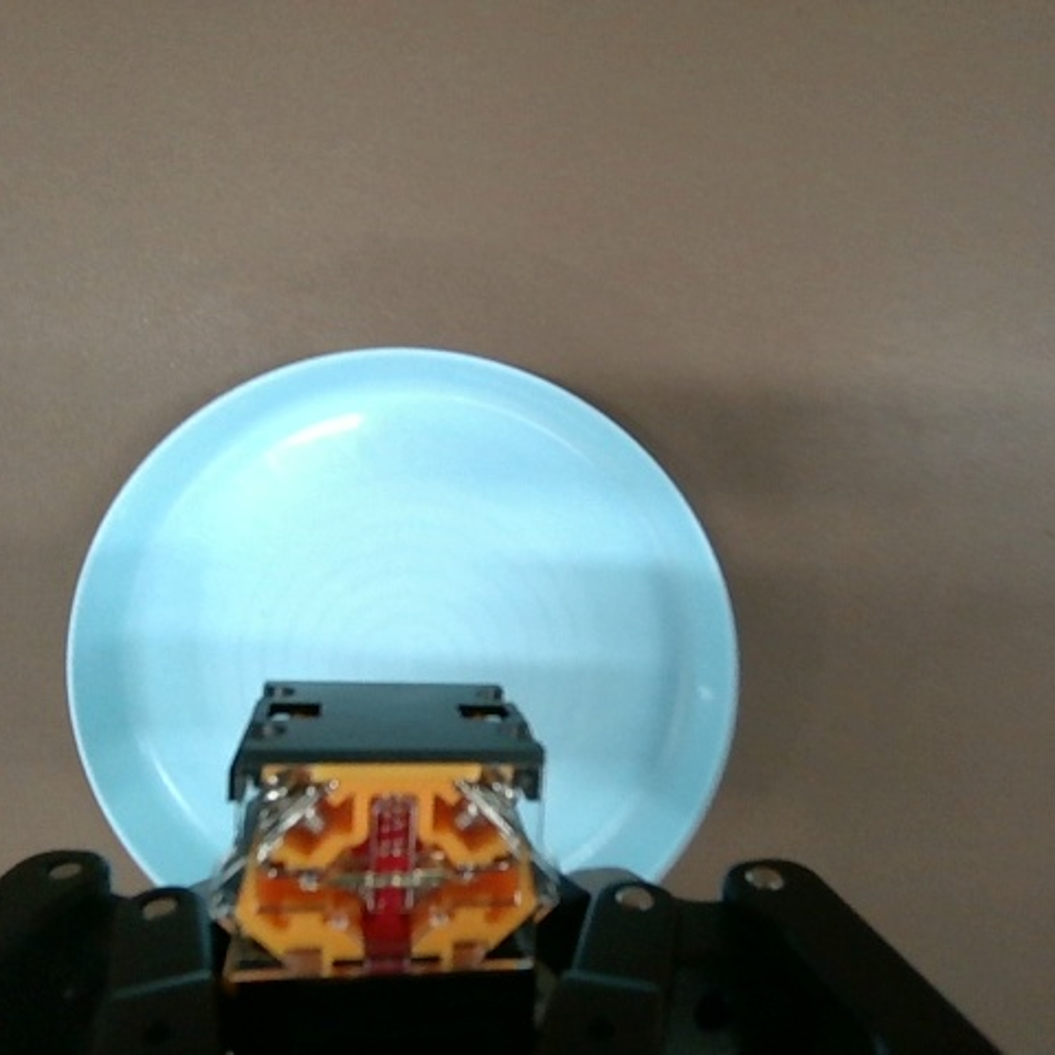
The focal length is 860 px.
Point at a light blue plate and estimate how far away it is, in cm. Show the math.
Location: (390, 515)
Opposite edges: (70, 618), (730, 612)
Apparent size = sqrt((730 - 70)^2 + (618 - 612)^2) = 660 px
Real size: about 18.3 cm
Distance from the camera = focal length * real size / apparent size = 860 * 18.3 / 660 = 23.8 cm
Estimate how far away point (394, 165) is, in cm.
23.3
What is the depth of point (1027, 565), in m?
0.26
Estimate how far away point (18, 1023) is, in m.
0.09
